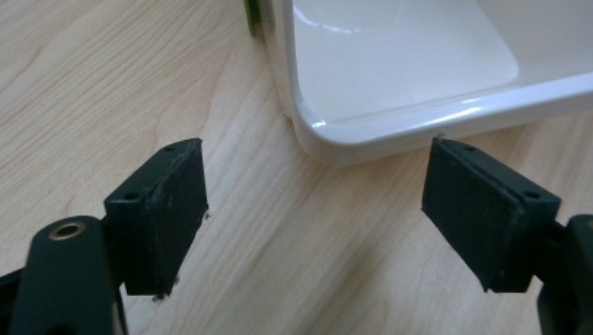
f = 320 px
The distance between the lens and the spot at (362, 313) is 12.2 centimeters.
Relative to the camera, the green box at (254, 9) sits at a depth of 17.9 centimeters.
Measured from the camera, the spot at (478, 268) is 7.9 centimeters away.
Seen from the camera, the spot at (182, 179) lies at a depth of 8.5 centimeters.
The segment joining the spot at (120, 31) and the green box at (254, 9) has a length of 8.4 centimeters.
